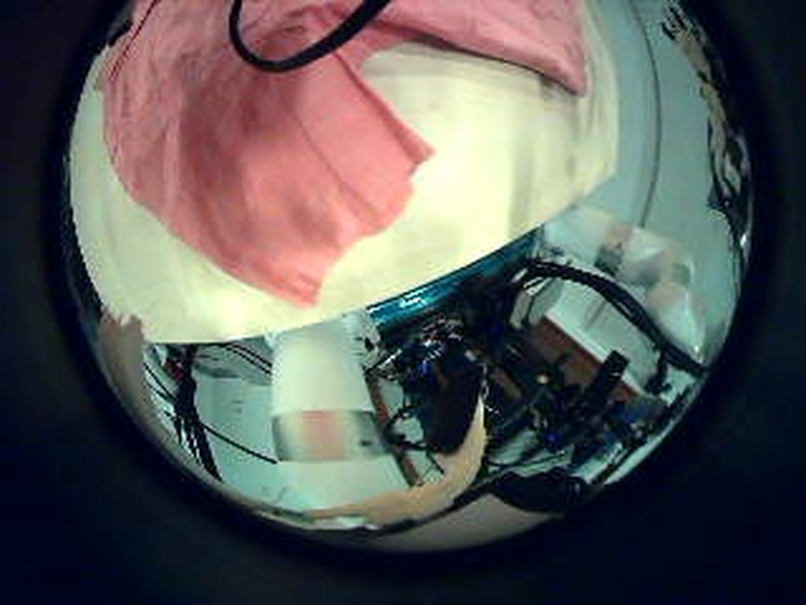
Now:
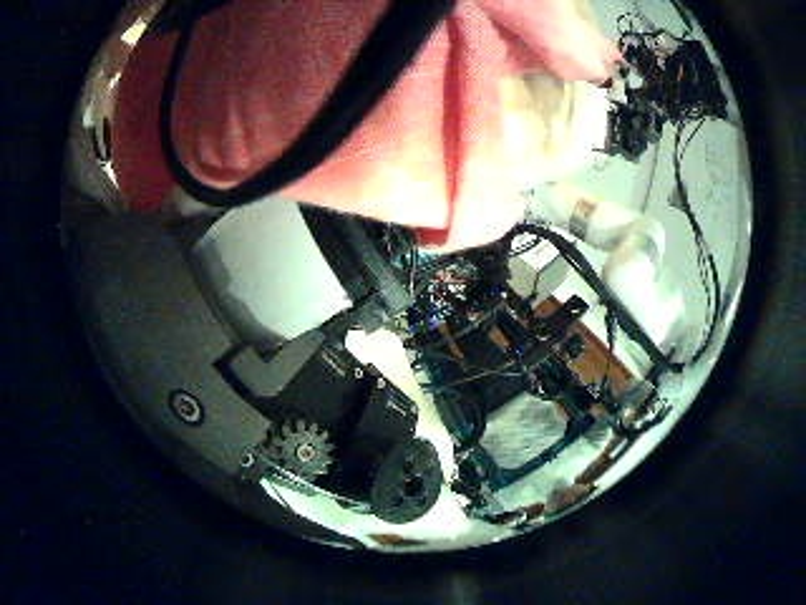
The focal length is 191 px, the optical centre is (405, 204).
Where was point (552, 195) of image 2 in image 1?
[575, 222]
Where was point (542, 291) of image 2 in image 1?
[537, 314]
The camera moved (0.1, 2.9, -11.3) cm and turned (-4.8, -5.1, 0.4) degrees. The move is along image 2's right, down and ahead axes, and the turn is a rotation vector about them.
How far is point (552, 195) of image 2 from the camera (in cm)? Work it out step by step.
Same point in image 1: (575, 222)
Lens distortion: too large to triangulate
Estimated depth ≈ 34.7 cm
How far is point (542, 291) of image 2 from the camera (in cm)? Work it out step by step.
Same point in image 1: (537, 314)
Lens distortion: too large to triangulate
Estimated depth ≈ 103.4 cm
